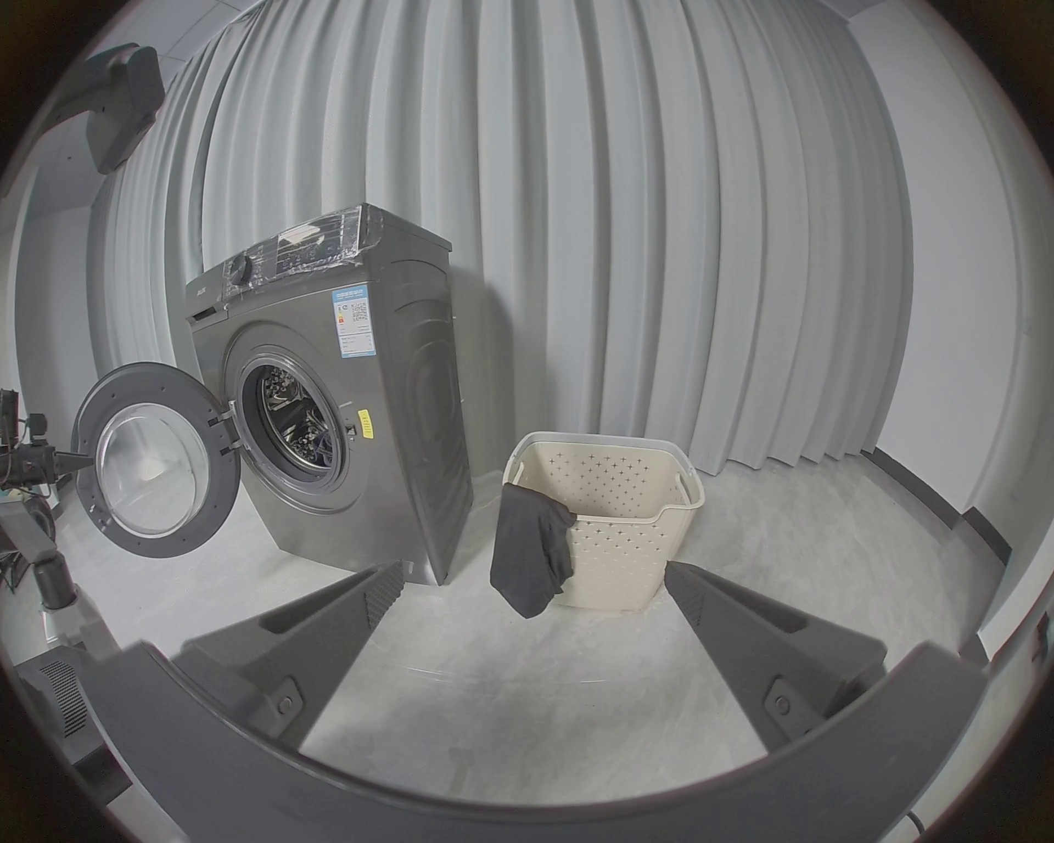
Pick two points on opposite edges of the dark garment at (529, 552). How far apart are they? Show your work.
Actual span ≈ 14.8 cm
Opposite edges: (494, 547), (570, 558)
Span in the image = √((570 - 494)² + (558 - 547)²) = 77 px
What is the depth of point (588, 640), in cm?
54.1
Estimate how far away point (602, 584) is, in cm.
56.4
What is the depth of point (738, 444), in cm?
108.5
